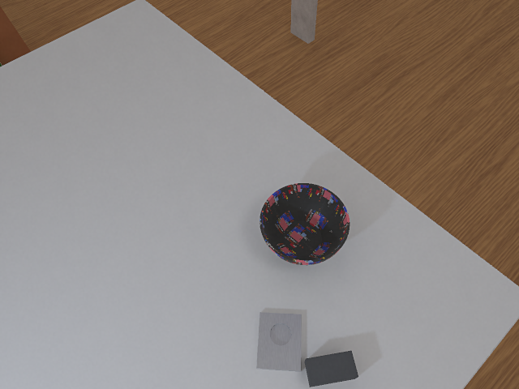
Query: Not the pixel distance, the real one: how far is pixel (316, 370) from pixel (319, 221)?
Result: About 9.3 inches
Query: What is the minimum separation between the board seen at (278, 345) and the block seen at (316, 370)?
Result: About 0.2 inches
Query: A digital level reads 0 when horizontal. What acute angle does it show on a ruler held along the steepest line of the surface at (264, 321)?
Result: About 0 deg
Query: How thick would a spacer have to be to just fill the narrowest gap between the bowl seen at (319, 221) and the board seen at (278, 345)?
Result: About 2.9 inches
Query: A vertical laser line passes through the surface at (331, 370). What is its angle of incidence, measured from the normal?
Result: About 0 deg
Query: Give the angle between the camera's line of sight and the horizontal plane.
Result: About 58 deg
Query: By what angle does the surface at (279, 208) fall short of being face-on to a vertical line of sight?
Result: About 62 deg
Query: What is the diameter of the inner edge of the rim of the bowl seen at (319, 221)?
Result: About 5.2 inches
